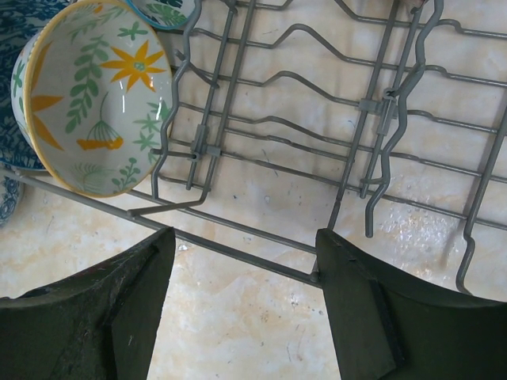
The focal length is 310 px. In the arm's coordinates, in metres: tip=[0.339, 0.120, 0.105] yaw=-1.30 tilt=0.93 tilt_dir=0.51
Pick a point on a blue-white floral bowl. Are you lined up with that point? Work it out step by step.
Blue-white floral bowl: pixel (24, 17)
Going straight down, the gripper lands at: (282, 221)
Error right in the image ≈ -0.169 m
Error up in the image ≈ 0.140 m
Image right, in the arm's axes = (cos(yaw), sin(yaw)) = (cos(-1.30), sin(-1.30)) = (0.267, -0.964)
Image up, in the arm's axes = (-sin(yaw), cos(yaw)) = (0.964, 0.267)
Move = error right * image right + error up * image up = -0.169 * (0.267, -0.964) + 0.140 * (0.964, 0.267) = (0.090, 0.200) m
New position = tip + move = (0.339, 0.120) + (0.090, 0.200) = (0.429, 0.320) m
Length of the move = sqrt(0.090^2 + 0.200^2) = 0.219 m
Lined up (within 0.02 m)? 0.219 >= 0.02, so no
